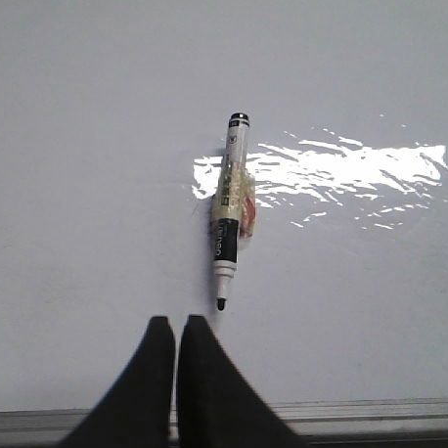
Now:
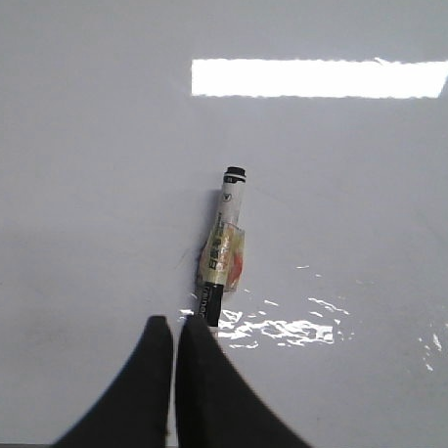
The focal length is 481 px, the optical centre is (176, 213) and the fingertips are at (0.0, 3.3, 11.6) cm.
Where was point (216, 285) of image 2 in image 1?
[230, 221]
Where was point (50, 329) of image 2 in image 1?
[61, 285]
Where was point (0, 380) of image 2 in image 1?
[7, 341]
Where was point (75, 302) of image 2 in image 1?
[87, 258]
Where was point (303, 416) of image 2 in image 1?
[342, 363]
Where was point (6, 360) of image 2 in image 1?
[14, 319]
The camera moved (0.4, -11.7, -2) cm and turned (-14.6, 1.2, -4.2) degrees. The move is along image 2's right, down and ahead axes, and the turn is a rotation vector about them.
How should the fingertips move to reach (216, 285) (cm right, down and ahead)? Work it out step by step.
Match in image 1: (230, 221)
Lens distortion: small
Corrected for the turn = (230, 221) rotated by (14.6, -1.2, 4.2) degrees = (225, 100)
Shift in y = 100 - 285 = -185 px
Pixels from centre = 100 - 213 = -113 px
Depth = (focal length · move down - pixels from centre · move ahead) / shift = (481 · (-11.7) - (-113) · (-2)) / (-185) = (-5627.7 - 226) / (-185) = -5853.7 / (-185) = 31.6 cm
Right of the camera = (x - centre x) · depth / focal length = (216 - 176) · 31.6 / 481 = 2.6 cm
Down from the camera = (y - centre y) · depth / focal length = (285 - 213) · 31.6 / 481 = 4.7 cm
Offset = (right, down, depth) - fingertips = (2.6, 4.7, 31.6) - (0.0, 3.3, 11.6) = (2.6, 1.4, 20.0) cm
If I closed now, would that point be between the fingertips? no
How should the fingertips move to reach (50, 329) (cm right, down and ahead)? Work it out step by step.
Match in image 1: (61, 285)
Lens distortion: small
Corrected for the turn = (61, 285) rotated by (14.6, -1.2, 4.2) degrees = (50, 153)
Shift in y = 153 - 329 = -176 px
Pixels from centre = 153 - 213 = -60 px
Depth = (focal length · move down - pixels from centre · move ahead) / shift = (481 · (-11.7) - (-60) · (-2)) / (-176) = (-5627.7 - 120) / (-176) = -5747.7 / (-176) = 32.7 cm
Right of the camera = (x - centre x) · depth / focal length = (50 - 176) · 32.7 / 481 = -8.6 cm
Down from the camera = (y - centre y) · depth / focal length = (329 - 213) · 32.7 / 481 = 7.9 cm
Offset = (right, down, depth) - fingertips = (-8.6, 7.9, 32.7) - (0.0, 3.3, 11.6) = (-8.6, 4.6, 21.1) cm
If I closed now, would that point be between the fingertips? no
